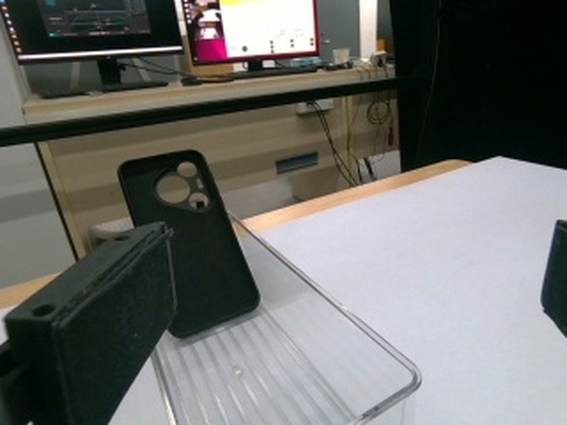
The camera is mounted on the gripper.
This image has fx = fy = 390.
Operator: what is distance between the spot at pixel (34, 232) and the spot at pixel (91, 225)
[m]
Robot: 0.168 metres
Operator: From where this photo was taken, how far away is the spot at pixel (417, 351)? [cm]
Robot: 26.9 centimetres
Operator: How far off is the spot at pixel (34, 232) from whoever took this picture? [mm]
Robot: 1289 millimetres
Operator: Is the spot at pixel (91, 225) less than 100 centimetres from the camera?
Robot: No
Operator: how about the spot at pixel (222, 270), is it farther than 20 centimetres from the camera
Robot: Yes
